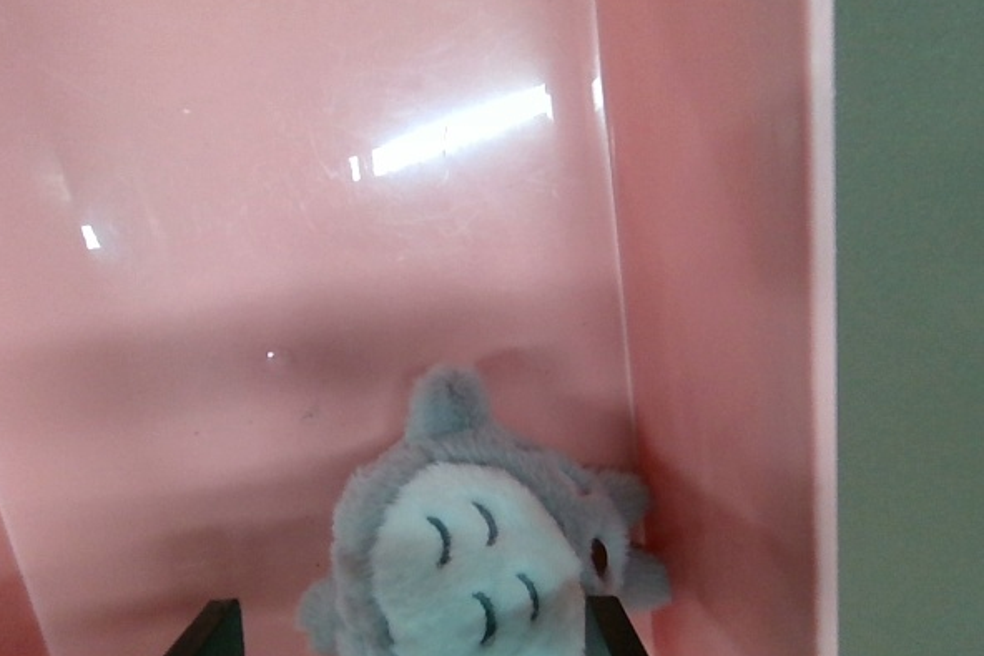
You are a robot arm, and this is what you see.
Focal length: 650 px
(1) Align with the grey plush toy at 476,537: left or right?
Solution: Right
